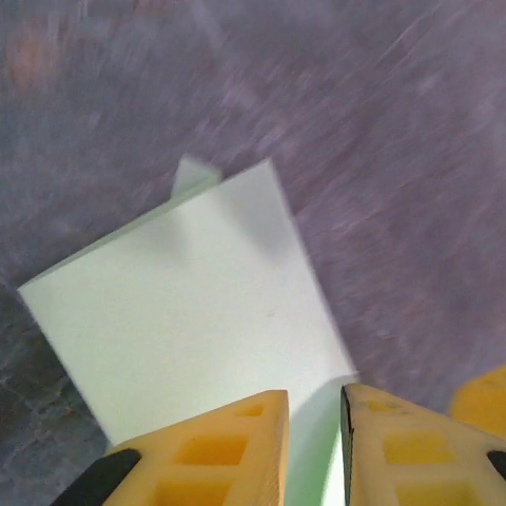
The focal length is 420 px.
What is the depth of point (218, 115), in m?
0.152
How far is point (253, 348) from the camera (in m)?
0.150
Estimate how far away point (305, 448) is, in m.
0.162
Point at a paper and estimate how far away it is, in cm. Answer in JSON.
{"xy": [192, 313], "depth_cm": 13.5}
